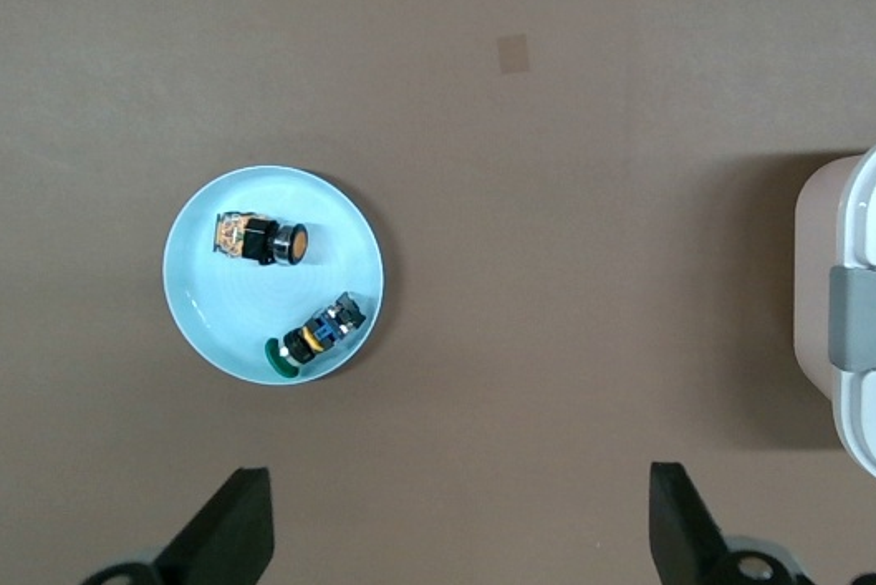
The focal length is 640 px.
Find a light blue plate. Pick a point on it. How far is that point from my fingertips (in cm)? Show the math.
Where the fingertips would meet: at (464, 477), depth ≈ 16.4 cm
Light blue plate: at (229, 305), depth ≈ 55.2 cm
Forward = object depth - fingertip depth = 55.2 - 16.4 = 38.8 cm
Right of the fingertips ≈ -22.8 cm
Down from the fingertips ≈ -0.1 cm
Straight-line distance = √(forward² + right² + down²) = √(38.8² + (-22.8)² + (-0.1)²) = 45.0 cm
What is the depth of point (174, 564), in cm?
11.4
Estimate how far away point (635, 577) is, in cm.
57.1
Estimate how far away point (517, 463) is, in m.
0.562
